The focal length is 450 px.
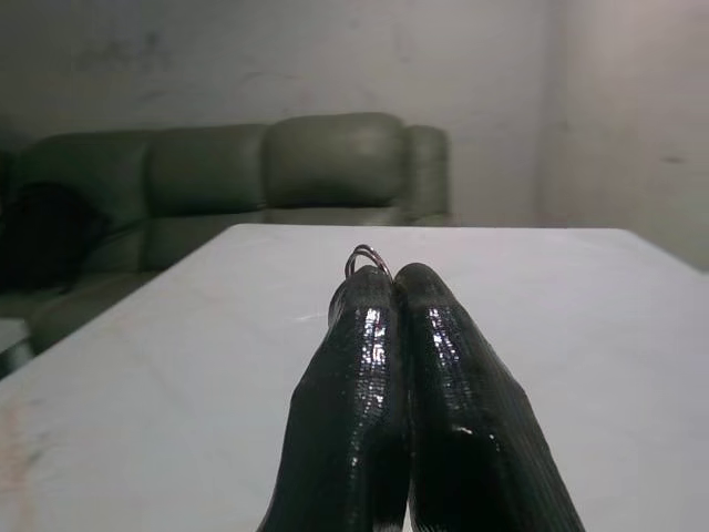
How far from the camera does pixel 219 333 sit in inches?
19.16

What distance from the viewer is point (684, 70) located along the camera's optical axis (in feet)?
2.73

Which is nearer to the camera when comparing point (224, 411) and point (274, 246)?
point (224, 411)

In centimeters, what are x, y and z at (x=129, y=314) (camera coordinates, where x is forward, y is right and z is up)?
(54.4, -27.2, -6.4)

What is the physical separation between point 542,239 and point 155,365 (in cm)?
68.4

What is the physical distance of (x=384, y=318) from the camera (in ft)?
0.24

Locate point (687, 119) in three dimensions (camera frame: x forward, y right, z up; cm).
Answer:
(82.7, 61.7, 26.3)

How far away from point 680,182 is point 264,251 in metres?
0.79

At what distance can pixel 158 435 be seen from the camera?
335 mm

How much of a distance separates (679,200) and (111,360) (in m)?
0.97

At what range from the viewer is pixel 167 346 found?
0.47m

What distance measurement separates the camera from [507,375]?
0.222 feet

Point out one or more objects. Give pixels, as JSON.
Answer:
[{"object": "key ring", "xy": [366, 261]}]

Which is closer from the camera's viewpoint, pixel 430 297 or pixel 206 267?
pixel 430 297

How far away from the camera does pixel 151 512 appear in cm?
26.9

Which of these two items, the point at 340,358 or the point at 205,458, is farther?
the point at 205,458

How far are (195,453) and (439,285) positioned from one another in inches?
11.45

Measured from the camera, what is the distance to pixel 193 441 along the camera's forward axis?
0.33m
